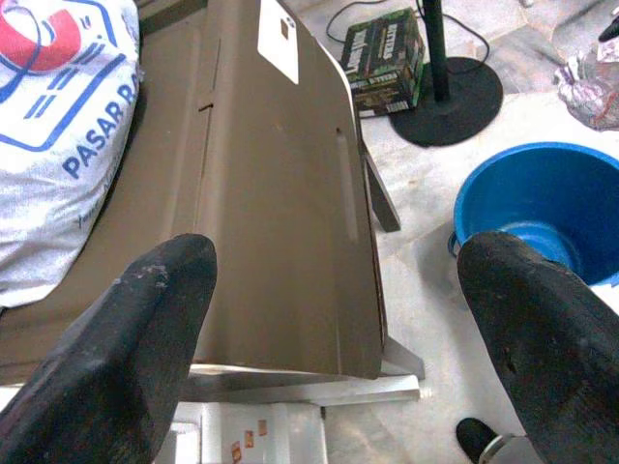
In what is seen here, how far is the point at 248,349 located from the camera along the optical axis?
212 millimetres

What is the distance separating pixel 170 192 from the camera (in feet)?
0.87

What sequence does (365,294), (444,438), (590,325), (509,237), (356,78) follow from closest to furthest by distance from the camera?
(590,325) → (509,237) → (365,294) → (444,438) → (356,78)

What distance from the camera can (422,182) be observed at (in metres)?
0.97

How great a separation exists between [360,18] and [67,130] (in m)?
1.23

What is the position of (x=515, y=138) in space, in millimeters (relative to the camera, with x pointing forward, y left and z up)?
(926, -484, 225)

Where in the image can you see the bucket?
(522, 193)

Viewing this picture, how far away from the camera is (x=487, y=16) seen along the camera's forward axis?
3.590 feet

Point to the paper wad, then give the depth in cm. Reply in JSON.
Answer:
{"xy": [590, 81], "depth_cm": 91.4}

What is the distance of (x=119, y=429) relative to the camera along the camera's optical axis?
5.9 centimetres

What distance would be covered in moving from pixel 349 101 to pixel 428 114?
0.62 m

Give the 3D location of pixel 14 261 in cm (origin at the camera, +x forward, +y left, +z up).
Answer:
(25.6, 19.4, -1.8)

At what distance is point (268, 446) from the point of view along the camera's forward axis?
569 millimetres

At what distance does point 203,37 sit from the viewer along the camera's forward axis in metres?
0.33

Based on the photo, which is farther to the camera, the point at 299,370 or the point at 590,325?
the point at 299,370

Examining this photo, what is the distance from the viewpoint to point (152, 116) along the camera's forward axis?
32.0 cm

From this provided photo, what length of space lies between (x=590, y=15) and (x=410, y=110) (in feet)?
1.62

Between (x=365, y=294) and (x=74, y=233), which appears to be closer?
(x=74, y=233)

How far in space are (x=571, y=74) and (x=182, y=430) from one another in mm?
1100
